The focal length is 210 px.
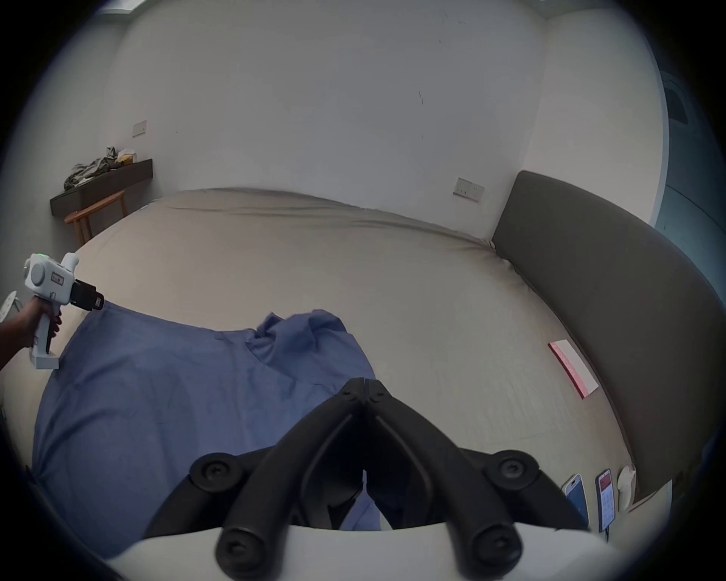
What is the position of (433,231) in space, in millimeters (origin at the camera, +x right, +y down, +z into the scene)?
(347, -295, 999)

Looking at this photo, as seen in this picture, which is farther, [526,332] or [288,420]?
[526,332]

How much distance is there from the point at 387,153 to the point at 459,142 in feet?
1.265

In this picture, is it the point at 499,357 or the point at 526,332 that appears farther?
the point at 526,332

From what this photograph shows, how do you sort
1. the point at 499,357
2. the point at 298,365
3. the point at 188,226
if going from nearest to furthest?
the point at 298,365 → the point at 499,357 → the point at 188,226

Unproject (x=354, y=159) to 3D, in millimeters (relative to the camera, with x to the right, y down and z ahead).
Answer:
(-41, -648, 934)

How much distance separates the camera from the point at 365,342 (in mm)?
371

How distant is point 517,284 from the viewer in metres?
0.761

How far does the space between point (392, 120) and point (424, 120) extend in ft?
0.515

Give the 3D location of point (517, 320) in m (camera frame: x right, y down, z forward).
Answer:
(0.466, 0.087, 0.536)

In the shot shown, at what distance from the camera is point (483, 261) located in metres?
0.860

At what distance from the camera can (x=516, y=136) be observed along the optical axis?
0.782m

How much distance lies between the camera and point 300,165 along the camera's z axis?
0.946m

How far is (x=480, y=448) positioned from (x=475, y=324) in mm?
304

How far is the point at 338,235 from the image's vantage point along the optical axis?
710 millimetres

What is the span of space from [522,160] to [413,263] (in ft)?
3.342

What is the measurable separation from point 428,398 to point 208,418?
31.2 cm

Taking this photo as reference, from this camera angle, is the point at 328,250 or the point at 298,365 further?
the point at 328,250

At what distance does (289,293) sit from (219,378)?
0.746 feet

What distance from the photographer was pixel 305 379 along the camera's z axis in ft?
0.914

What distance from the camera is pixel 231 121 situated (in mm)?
758

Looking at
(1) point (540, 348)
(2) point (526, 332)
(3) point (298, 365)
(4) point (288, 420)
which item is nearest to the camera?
(4) point (288, 420)

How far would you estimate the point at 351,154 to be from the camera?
36.26 inches
